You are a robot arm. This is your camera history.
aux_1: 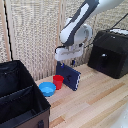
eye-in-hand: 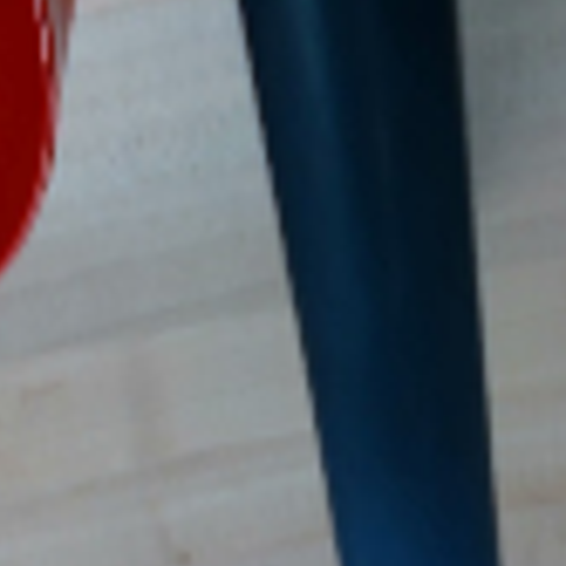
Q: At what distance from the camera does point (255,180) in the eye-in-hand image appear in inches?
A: 9.0 inches.
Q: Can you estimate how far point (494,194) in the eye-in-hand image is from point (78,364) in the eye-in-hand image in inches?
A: 5.0 inches.
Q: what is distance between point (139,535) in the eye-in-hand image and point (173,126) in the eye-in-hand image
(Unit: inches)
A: 4.4 inches.
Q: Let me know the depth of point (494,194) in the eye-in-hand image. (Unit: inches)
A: 8.9 inches.
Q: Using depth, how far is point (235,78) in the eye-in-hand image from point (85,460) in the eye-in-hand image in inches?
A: 4.3 inches.
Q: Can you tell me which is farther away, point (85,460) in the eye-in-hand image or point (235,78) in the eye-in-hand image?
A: Point (85,460) in the eye-in-hand image.
